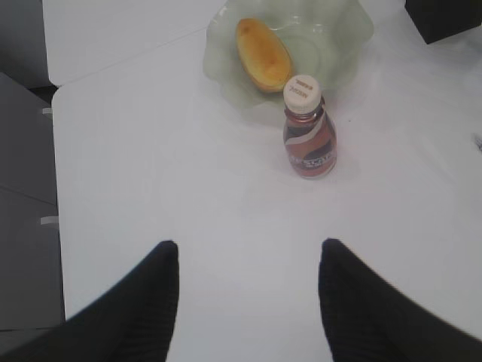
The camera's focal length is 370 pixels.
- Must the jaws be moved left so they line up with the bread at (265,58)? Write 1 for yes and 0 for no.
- 0
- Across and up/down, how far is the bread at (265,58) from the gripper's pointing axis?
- Right by 2.5 cm, up by 3.4 cm.
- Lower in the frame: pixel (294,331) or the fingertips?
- Pixel (294,331).
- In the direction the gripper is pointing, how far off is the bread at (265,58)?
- 38.4 cm.
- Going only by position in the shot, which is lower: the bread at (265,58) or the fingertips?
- The fingertips.
